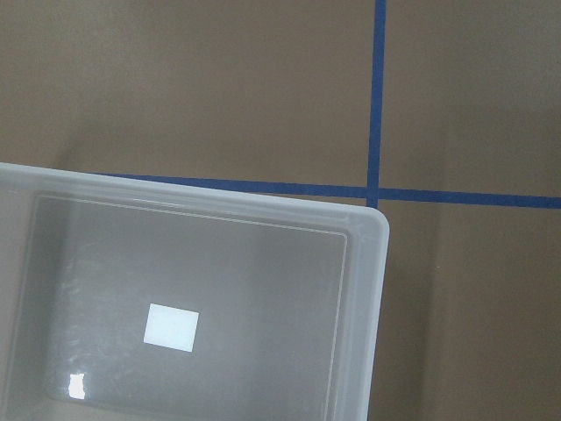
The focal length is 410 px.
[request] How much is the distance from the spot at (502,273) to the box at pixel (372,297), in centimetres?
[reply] 16.1
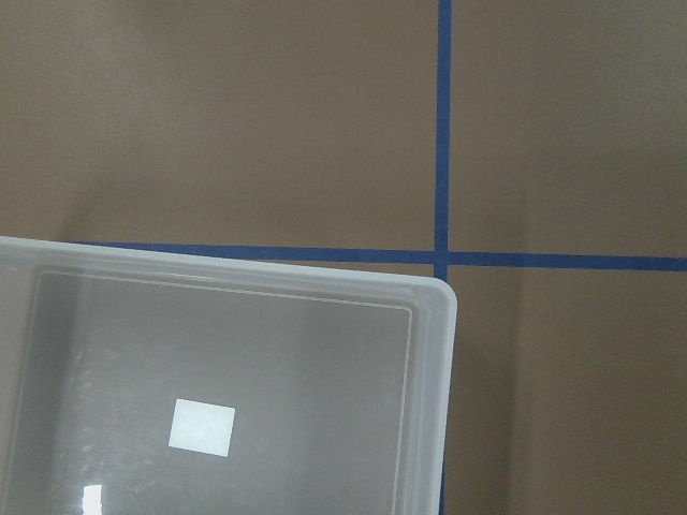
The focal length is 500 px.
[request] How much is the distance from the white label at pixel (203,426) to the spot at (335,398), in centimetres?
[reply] 10.0
